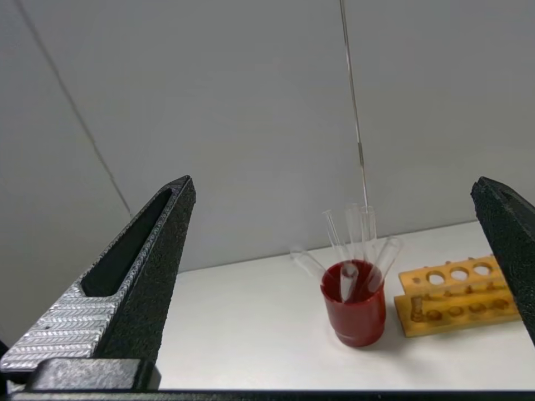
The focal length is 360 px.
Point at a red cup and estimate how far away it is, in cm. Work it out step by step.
Position in the image: (356, 316)
Opposite edges: (327, 310), (384, 295)
Apparent span = sqrt((384 - 327)**2 + (310 - 295)**2) = 59 px
Real span ~ 7.3 cm
Depth = focal length * real span / apparent span = 360 * 7.3 / 59 = 44.5 cm
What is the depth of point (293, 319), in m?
0.546
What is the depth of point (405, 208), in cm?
63.8
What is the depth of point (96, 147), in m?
0.563
